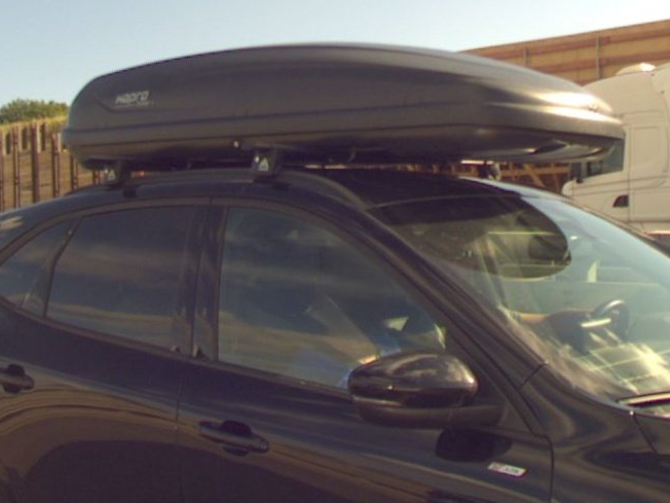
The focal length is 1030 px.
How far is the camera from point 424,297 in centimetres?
396

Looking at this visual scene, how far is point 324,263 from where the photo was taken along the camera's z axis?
2.65 meters

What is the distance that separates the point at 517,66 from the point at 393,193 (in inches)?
871

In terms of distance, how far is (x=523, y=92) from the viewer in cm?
2426

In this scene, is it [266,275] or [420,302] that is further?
[420,302]

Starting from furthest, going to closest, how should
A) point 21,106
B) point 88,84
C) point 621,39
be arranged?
point 621,39
point 21,106
point 88,84

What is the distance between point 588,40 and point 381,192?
21.3 meters

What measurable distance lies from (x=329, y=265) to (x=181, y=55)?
122cm

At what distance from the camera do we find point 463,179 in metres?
3.87

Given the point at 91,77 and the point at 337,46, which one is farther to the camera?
the point at 91,77

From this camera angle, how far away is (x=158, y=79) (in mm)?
3496

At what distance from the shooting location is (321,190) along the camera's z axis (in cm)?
304

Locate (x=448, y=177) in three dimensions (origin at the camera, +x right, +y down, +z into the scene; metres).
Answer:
(0.44, -0.28, 3.93)

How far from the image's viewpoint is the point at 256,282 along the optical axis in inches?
125

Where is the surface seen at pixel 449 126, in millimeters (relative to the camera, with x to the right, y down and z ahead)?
(331, -353, 2939)

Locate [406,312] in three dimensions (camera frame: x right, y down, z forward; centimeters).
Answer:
(27, 22, 388)

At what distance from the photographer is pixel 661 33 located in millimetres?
22169

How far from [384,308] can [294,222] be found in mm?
1169

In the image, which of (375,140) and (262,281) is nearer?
(375,140)

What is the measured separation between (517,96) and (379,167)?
841 inches

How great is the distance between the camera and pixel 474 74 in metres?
25.2

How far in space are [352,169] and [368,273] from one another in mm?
535

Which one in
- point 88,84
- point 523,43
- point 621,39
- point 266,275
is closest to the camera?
point 266,275
